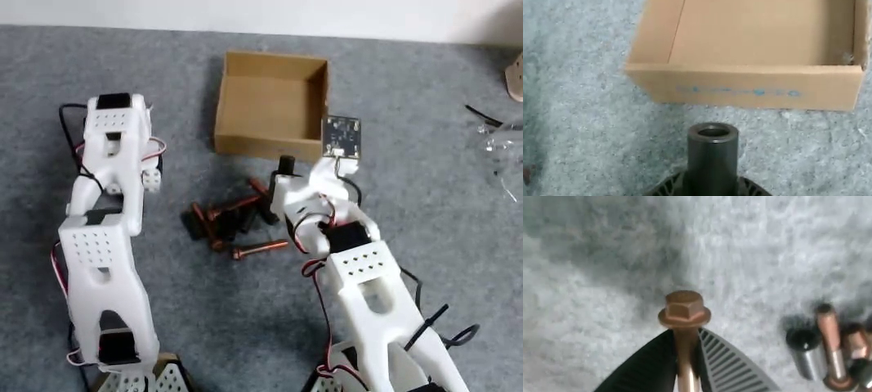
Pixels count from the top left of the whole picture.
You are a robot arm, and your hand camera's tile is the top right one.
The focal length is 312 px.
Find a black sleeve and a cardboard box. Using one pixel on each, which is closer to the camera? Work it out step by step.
Black sleeve: pixel (713, 164), depth: about 11.7 cm
Cardboard box: pixel (748, 88), depth: about 20.2 cm
Compare the depths: 11.7 < 20.2
Closer: black sleeve
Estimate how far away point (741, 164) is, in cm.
21.8
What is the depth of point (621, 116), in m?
0.26
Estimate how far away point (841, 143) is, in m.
0.20
